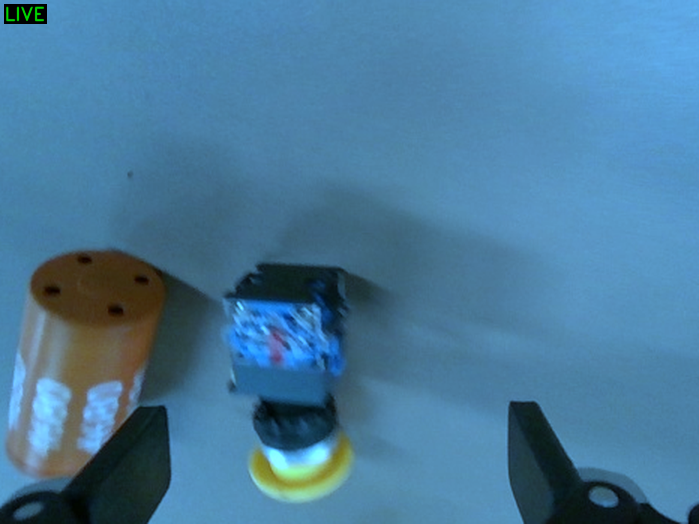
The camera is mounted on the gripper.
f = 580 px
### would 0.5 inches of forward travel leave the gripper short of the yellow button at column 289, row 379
Yes.

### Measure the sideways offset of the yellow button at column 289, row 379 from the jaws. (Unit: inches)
Lining my fingers up with the yellow button at column 289, row 379 takes a sideways move of 0.8 inches to the left.

